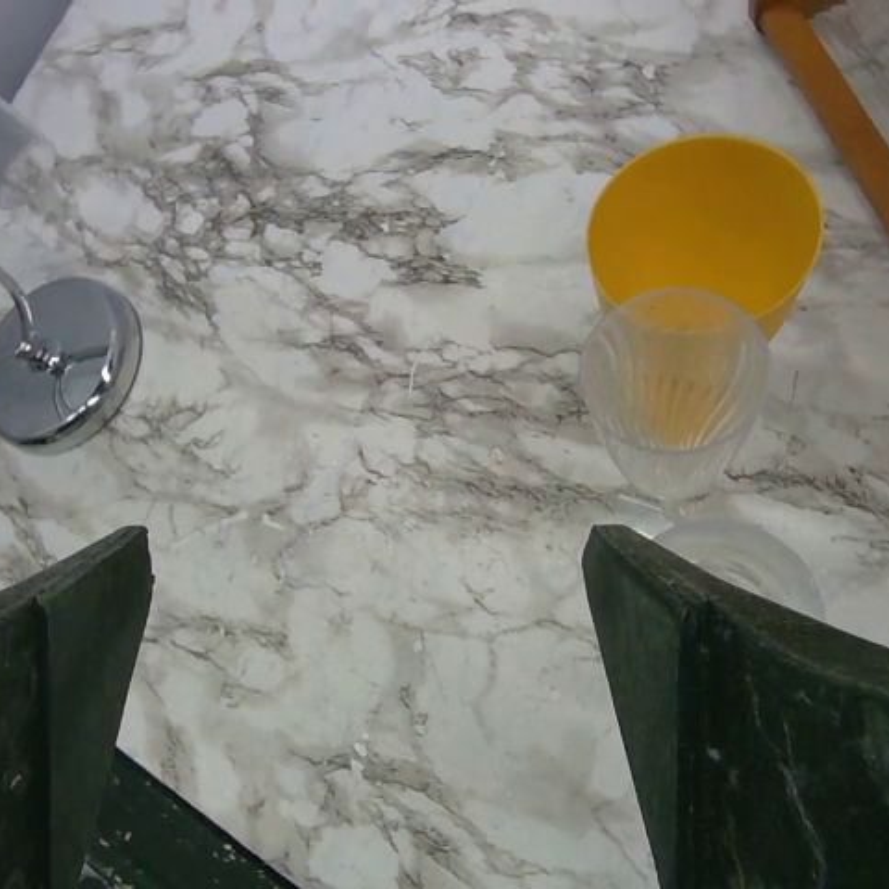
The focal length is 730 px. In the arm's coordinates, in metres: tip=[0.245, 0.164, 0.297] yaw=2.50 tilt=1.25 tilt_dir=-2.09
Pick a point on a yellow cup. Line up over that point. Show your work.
Yellow cup: at (717, 213)
Where the gripper would land: (556, 645)
Gap right in the image ≈ 0.097 m
Gap up in the image ≈ 0.154 m
Image right, in the arm's axes = (cos(yaw), sin(yaw)) = (cos(2.50), sin(2.50)) = (-0.801, 0.598)
Image up, in the arm's axes = (-sin(yaw), cos(yaw)) = (-0.598, -0.801)
Move = gap right · image right + gap up · image up = 0.097 · (-0.801, 0.598) + 0.154 · (-0.598, -0.801) = (-0.170, -0.065) m
Target = tip + move = (0.245, 0.164) + (-0.170, -0.065) = (0.075, 0.099) m
Length of the move = √((-0.170)² + (-0.065)²) = 0.182 m
Lined up before the move (within 0.02 m)? 0.182 ≥ 0.02, so no
